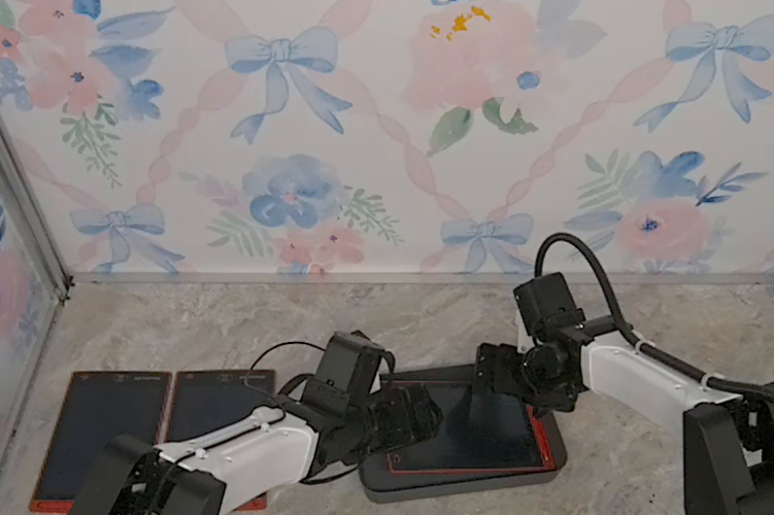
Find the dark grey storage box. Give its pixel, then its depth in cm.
(373, 476), 99.0 cm
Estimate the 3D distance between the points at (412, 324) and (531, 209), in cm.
25.1
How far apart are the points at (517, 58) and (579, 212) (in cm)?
27.6
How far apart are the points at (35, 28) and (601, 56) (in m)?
0.706
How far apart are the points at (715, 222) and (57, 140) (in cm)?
97.9
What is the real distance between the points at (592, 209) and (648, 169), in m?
0.099
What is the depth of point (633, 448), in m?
1.036
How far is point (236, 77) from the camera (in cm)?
100.6
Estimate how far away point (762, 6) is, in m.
0.931
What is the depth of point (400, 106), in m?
1.036
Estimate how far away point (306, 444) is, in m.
0.690
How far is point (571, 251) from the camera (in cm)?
122.9
